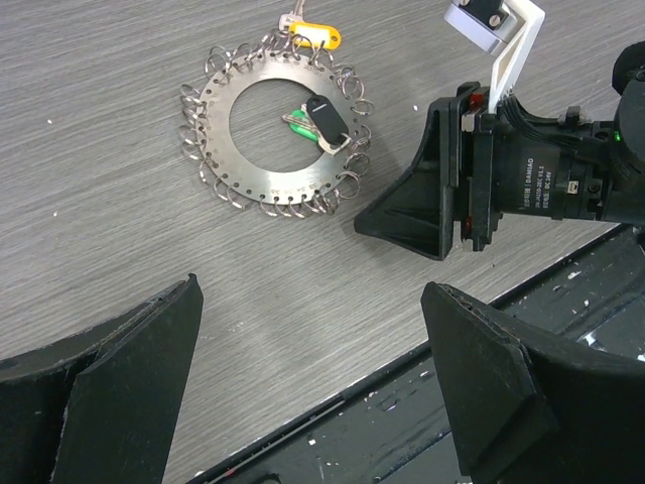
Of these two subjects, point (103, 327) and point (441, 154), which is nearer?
point (103, 327)

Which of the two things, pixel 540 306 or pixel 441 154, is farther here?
pixel 540 306

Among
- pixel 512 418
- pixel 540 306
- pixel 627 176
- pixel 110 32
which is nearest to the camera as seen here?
pixel 512 418

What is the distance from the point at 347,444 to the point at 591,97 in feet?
1.397

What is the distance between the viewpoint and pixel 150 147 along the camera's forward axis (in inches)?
12.26

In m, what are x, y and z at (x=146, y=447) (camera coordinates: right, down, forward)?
(-0.046, 0.053, 0.101)

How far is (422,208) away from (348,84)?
158mm

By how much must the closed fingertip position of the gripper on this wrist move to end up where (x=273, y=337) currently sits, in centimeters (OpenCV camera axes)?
(-3.5, 5.4, 15.7)

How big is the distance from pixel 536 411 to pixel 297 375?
0.807 feet

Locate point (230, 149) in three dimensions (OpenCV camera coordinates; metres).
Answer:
(-0.076, -0.077, 0.322)

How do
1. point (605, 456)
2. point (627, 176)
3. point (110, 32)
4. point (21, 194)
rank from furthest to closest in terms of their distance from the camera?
point (110, 32) → point (21, 194) → point (627, 176) → point (605, 456)

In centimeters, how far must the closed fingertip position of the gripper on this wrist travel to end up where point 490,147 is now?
14.2

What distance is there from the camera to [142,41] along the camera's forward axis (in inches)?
12.80

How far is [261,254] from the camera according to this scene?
0.315m

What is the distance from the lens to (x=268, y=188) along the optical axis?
32.1cm

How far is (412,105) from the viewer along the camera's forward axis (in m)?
0.368

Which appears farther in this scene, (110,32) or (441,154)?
(110,32)

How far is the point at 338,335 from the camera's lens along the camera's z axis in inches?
12.48

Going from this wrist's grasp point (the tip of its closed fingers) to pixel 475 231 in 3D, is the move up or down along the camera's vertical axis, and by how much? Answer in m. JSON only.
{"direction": "up", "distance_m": 0.026}

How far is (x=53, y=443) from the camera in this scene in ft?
0.218

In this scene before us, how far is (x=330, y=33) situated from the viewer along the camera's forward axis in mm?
360

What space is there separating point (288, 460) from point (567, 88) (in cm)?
44.8

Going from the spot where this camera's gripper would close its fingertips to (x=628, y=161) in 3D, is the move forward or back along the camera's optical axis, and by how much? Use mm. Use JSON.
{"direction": "forward", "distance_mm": 37}

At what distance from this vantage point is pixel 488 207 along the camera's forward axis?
0.237m

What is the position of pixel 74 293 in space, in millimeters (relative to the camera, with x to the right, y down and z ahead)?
(-179, 36, 282)

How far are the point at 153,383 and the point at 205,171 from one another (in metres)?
0.237

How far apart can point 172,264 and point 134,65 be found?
168 millimetres
